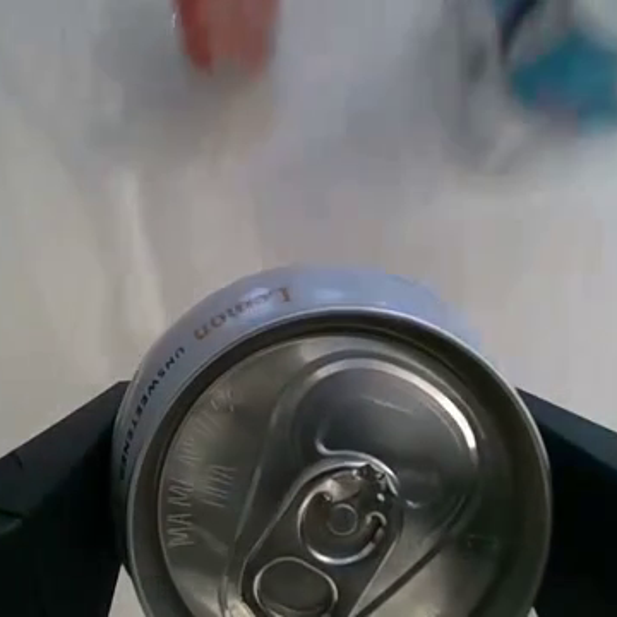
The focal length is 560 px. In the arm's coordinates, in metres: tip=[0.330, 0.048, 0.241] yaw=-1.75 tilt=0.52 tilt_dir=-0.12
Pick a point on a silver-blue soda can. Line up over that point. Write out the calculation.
Silver-blue soda can: at (335, 463)
Where the gripper would land: (309, 405)
Error right in the picture ≈ 0.001 m
Error up in the picture ≈ -0.007 m
Picture right, in the arm's axes = (cos(yaw), sin(yaw)) = (cos(-1.75), sin(-1.75)) = (-0.178, -0.984)
Picture up, in the arm's axes = (-sin(yaw), cos(yaw)) = (0.984, -0.178)
Move = error right * picture right + error up * picture up = 0.001 * (-0.178, -0.984) + (-0.007) * (0.984, -0.178) = (-0.007, 0.000) m
Goal = tip + move = (0.330, 0.048) + (-0.007, 0.000) = (0.323, 0.048) m
Length of the move = sqrt((-0.007)^2 + 0.000^2) = 0.007 m
Already lined up (within 0.02 m)? 0.007 < 0.02, so yes
